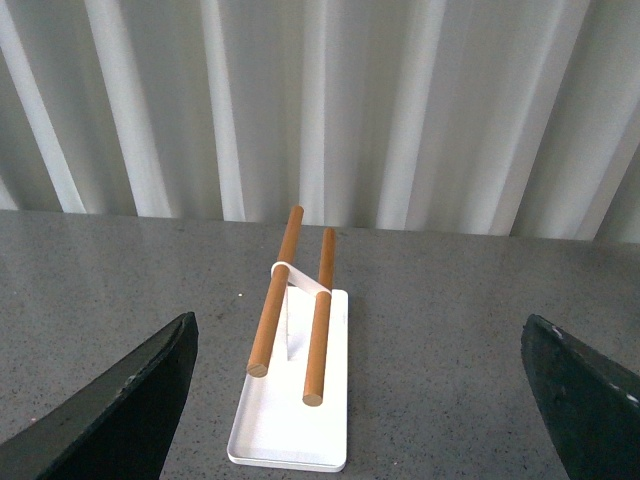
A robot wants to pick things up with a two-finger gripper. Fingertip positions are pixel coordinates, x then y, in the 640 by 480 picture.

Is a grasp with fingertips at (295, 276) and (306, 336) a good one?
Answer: No

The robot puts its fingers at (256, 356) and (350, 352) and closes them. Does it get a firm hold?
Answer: No

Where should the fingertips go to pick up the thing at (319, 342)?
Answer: [[266, 275], [339, 281]]

